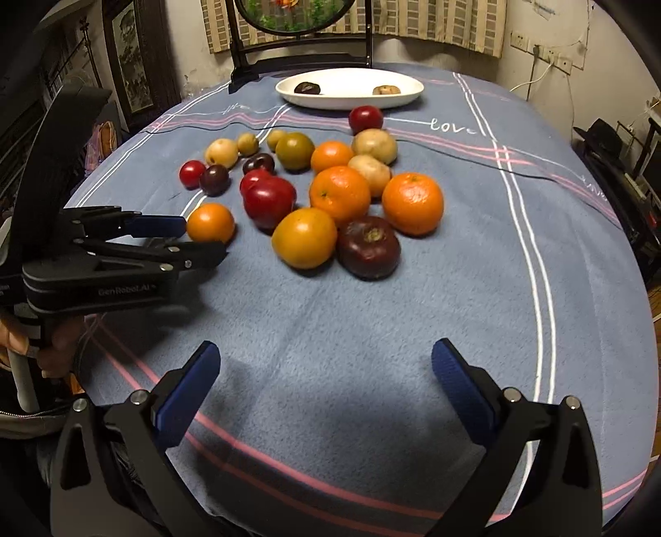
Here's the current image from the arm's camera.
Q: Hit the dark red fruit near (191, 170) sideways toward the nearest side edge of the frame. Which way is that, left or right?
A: left
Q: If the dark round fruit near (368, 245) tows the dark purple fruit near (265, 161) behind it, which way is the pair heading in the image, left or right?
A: right
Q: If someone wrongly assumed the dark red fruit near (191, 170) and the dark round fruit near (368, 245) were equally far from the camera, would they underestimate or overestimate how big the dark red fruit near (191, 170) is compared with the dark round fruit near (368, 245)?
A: underestimate
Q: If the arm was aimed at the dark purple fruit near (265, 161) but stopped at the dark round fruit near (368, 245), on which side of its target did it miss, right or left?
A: right
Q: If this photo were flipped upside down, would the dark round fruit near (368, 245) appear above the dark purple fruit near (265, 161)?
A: yes
